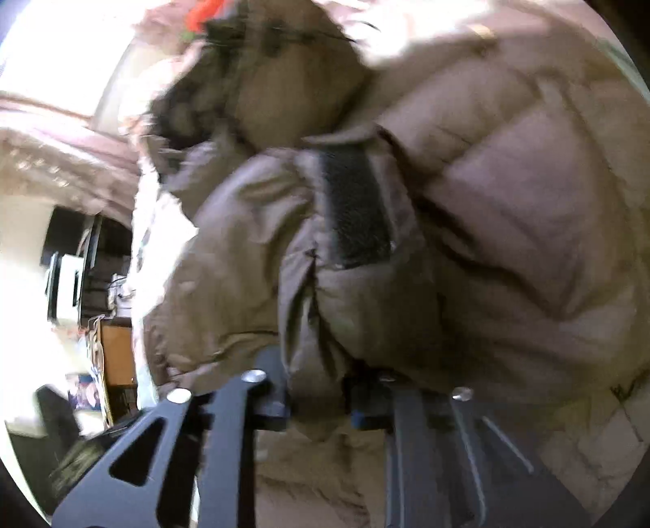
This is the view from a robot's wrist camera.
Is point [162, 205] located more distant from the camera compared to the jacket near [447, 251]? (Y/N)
Y

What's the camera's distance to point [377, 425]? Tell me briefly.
Maybe 6.8 cm.

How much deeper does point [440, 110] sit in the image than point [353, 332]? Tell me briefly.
Around 2.7 cm, I think.

